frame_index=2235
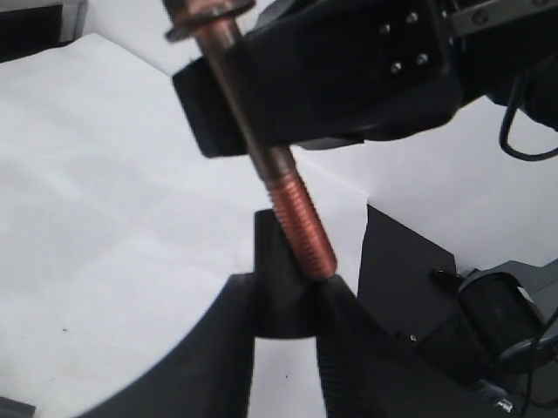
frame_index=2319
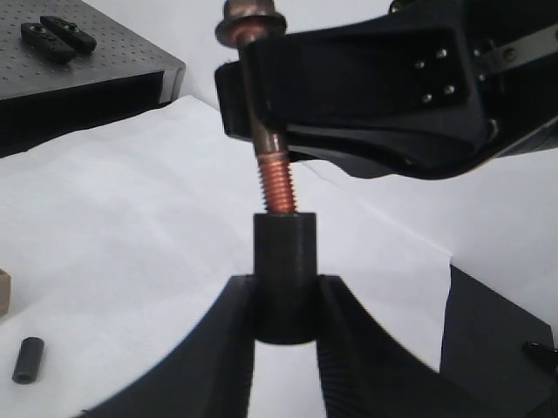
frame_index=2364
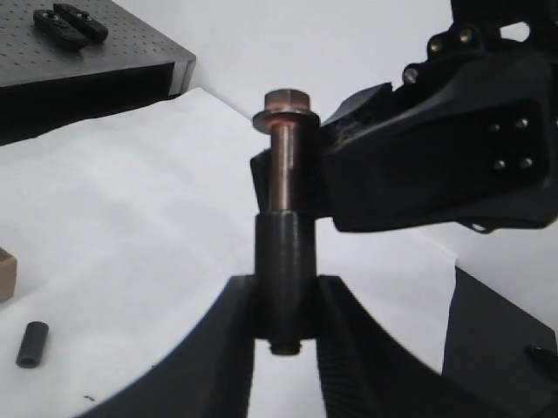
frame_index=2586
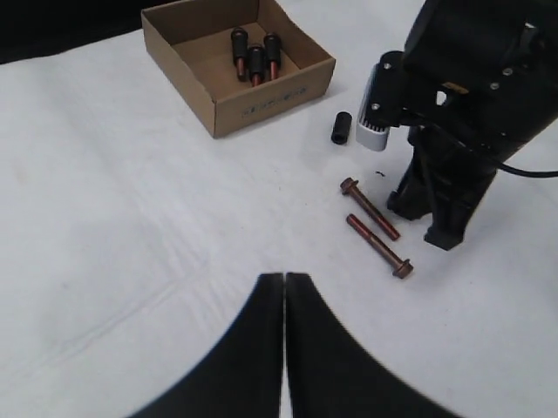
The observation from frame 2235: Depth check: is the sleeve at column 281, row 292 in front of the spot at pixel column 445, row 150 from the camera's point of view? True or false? true
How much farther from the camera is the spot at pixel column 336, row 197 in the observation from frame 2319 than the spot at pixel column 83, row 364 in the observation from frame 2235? 420 mm
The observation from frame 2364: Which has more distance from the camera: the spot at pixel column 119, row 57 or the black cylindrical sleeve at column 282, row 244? the spot at pixel column 119, row 57
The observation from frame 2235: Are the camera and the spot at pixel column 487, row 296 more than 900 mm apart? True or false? false
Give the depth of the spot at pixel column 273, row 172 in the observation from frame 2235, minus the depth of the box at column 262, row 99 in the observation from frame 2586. -325 mm
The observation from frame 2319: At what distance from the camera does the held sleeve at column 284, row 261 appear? 112 mm
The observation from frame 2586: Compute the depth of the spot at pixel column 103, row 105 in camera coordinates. 437 mm
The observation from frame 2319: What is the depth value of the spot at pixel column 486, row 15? 140 mm
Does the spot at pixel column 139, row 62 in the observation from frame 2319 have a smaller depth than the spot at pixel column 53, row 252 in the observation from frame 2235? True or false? false
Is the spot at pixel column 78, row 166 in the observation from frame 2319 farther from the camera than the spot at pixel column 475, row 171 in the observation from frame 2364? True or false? true
